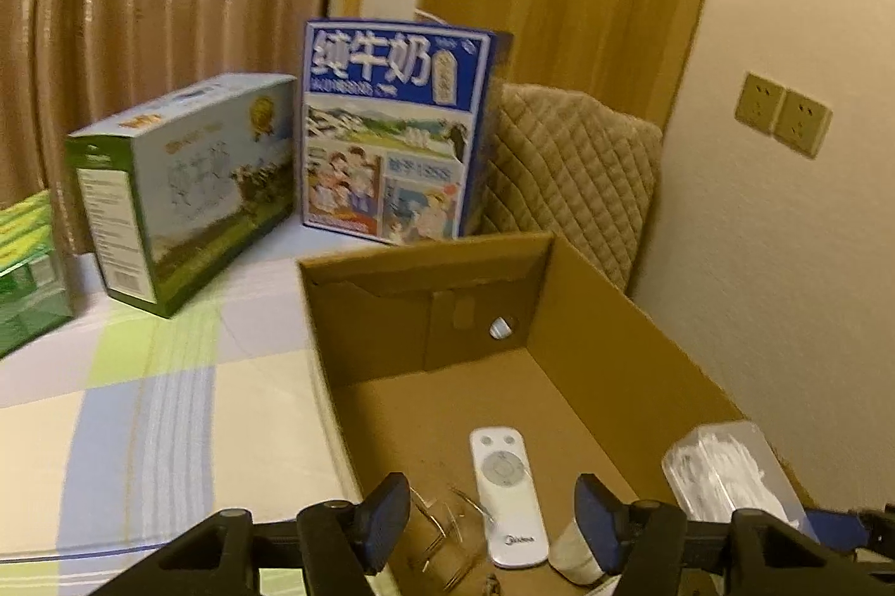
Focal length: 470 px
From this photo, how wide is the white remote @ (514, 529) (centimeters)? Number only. 4.0
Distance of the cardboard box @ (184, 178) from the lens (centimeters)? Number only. 36.9
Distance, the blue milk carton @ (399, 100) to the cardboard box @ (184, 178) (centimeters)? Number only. 24.3
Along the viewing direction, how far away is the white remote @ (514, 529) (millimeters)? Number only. 308
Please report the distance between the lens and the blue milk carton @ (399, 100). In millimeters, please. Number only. 452
